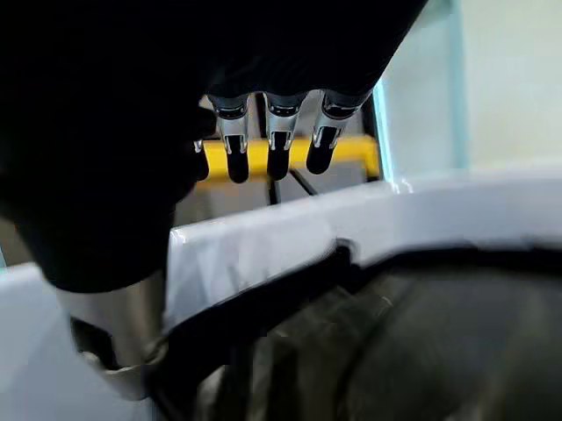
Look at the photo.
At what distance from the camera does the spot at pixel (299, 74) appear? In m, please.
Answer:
The camera is 0.072m from the spot at pixel (299, 74).
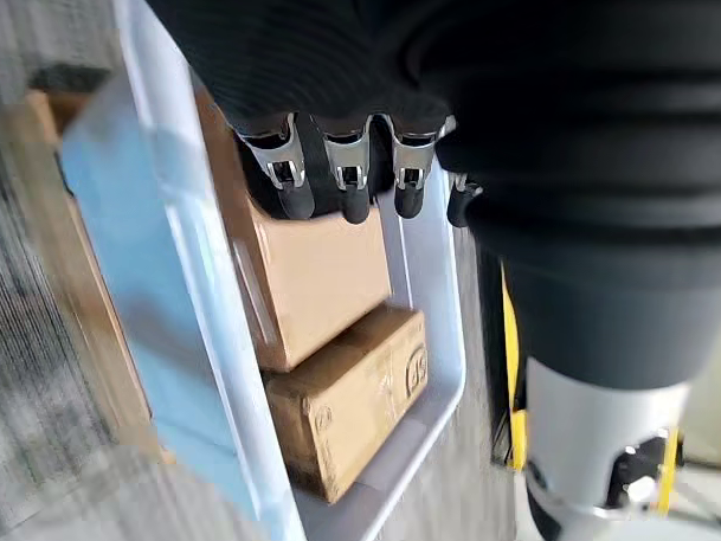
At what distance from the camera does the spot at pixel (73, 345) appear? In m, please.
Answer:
The camera is 0.513m from the spot at pixel (73, 345).
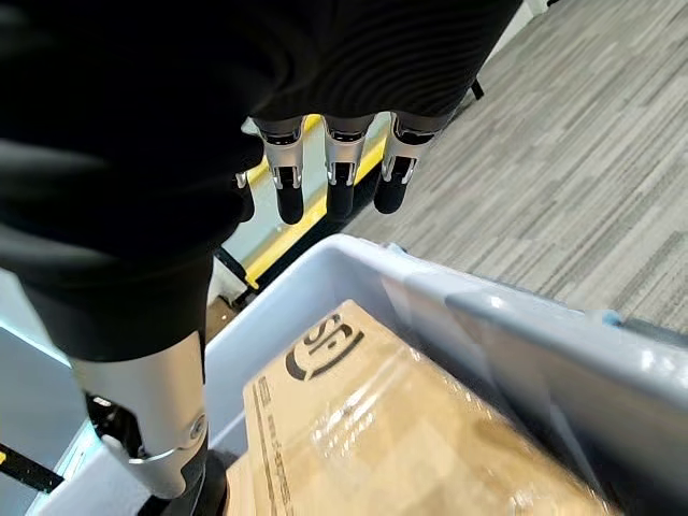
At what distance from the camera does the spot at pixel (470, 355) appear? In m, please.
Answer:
The camera is 0.138m from the spot at pixel (470, 355).
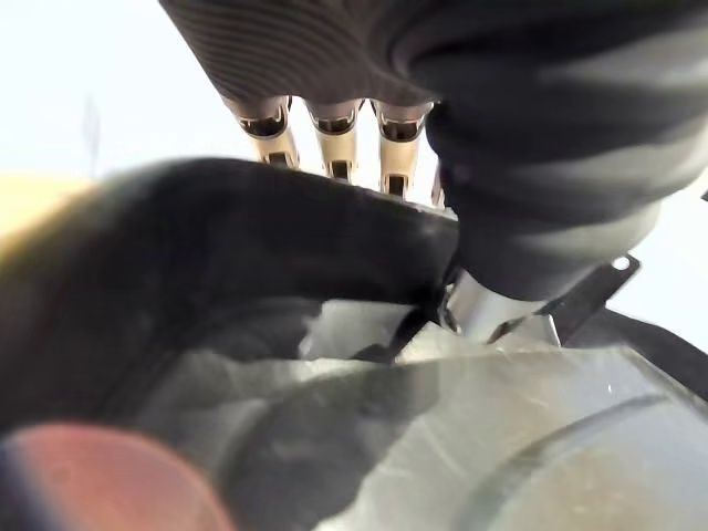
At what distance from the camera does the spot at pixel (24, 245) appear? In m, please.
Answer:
The camera is 0.133m from the spot at pixel (24, 245).
